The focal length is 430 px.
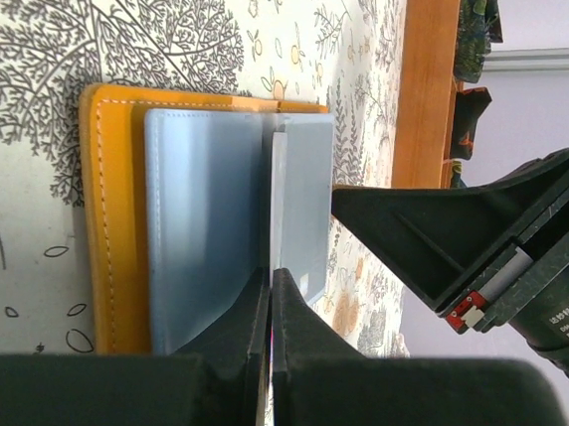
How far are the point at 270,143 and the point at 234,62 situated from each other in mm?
30

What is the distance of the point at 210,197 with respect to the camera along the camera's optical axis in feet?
0.404

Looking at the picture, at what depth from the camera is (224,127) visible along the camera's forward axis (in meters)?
0.126

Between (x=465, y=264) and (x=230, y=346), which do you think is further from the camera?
(x=465, y=264)

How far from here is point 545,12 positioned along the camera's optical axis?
610 millimetres

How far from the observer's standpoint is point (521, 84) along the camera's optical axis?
2.400ft

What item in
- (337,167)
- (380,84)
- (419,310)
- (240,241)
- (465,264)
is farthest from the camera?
(419,310)

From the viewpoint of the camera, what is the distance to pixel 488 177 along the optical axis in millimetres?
715

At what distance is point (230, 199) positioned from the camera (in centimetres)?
13.4

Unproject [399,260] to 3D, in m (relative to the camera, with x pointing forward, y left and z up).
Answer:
(0.225, -0.060, -0.025)

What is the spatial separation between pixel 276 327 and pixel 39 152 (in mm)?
61

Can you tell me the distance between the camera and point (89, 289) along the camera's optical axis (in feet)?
0.328

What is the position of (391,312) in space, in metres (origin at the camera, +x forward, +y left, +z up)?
(0.556, -0.139, -0.130)

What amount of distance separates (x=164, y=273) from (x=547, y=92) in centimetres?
79.4

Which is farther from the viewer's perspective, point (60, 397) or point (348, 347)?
point (348, 347)

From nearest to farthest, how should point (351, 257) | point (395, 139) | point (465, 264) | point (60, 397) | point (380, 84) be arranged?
point (60, 397) → point (465, 264) → point (351, 257) → point (380, 84) → point (395, 139)

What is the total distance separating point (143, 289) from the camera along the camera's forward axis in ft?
0.349

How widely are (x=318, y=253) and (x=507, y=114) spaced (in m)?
0.668

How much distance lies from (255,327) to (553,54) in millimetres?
778

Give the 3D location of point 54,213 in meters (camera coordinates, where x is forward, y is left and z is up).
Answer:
(0.090, 0.049, 0.000)

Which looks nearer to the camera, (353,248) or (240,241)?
(240,241)

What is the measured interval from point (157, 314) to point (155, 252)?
16mm

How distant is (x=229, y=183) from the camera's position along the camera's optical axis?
13.2cm
